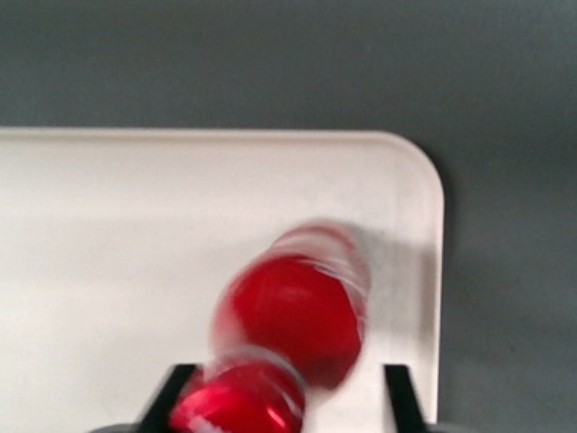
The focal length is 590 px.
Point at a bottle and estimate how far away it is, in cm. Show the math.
Position in the image: (290, 318)
Edges: (212, 318), (315, 388)
Apparent size = sqrt((315 - 212)^2 + (388 - 318)^2) = 125 px
Physical size ≈ 3.8 cm
Depth = focal length * physical size / apparent size = 590 * 3.8 / 125 = 17.9 cm
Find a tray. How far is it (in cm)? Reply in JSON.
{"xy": [25, 277], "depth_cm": 32.6}
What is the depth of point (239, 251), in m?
0.31
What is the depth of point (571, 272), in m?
0.29
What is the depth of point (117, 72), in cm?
31.6
